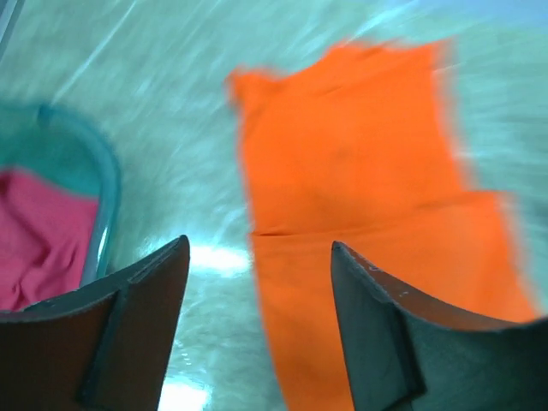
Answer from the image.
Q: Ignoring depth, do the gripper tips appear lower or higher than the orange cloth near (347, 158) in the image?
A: lower
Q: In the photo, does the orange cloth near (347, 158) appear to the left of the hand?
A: nope
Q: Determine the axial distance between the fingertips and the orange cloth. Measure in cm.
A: 19.0
